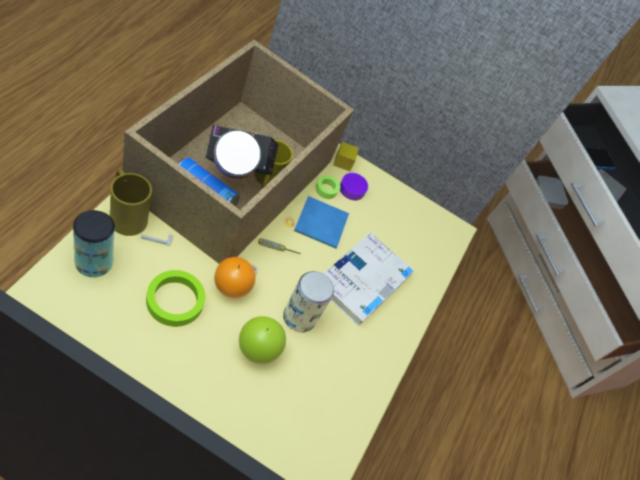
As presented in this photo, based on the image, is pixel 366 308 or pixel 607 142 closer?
pixel 366 308

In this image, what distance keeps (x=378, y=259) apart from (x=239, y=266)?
0.309 meters

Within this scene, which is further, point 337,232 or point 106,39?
point 106,39

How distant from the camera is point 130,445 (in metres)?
0.853

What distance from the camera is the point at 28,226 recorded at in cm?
192.1

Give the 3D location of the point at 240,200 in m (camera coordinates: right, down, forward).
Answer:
(-0.163, -0.081, 1.360)

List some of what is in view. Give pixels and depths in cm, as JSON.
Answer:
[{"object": "can", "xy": [237, 154], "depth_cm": 121.1}]

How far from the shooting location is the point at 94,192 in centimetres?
204.5

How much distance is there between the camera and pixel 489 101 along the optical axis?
1484mm

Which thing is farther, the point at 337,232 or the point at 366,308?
the point at 337,232

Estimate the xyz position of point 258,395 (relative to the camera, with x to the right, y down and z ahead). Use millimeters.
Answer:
(-106, 268, 1146)

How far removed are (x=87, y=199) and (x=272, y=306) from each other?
3.355 ft

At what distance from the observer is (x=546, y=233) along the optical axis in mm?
2005

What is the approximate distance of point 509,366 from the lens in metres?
2.119

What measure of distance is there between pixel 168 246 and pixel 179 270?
2.82 inches

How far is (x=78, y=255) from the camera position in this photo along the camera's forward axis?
1.129 meters

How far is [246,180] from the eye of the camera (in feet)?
4.568

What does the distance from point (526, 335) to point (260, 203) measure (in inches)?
53.18
